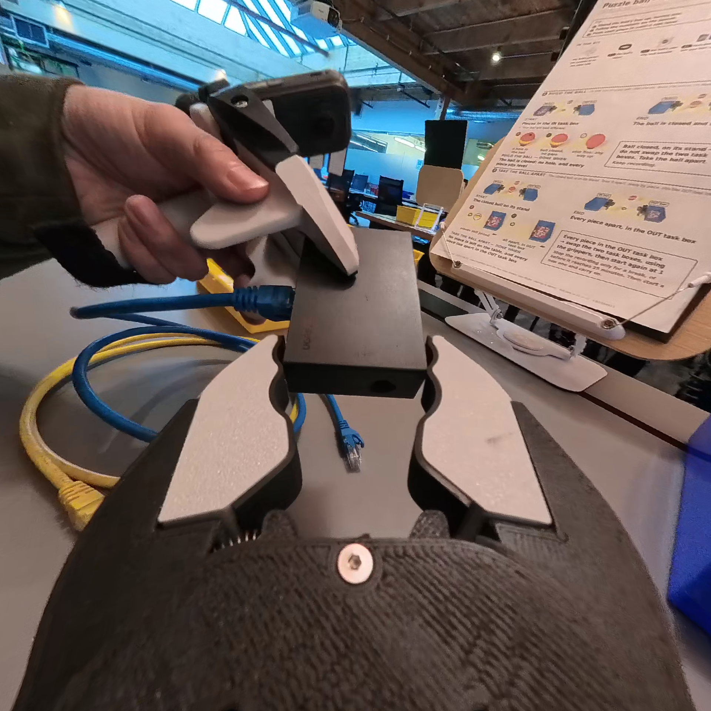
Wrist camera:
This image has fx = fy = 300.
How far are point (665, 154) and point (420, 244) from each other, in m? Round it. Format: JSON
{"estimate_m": 1.92}
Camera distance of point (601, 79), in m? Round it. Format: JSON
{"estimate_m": 0.39}
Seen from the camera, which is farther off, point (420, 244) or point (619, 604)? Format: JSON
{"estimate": "point (420, 244)"}
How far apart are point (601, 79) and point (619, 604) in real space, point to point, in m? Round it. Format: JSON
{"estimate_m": 0.60}
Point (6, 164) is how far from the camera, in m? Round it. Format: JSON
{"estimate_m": 0.14}
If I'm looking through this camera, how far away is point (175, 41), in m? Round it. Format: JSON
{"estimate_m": 4.88}
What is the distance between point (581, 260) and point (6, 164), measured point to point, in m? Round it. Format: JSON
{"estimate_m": 0.48}
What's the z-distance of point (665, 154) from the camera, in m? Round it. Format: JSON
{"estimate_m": 0.33}
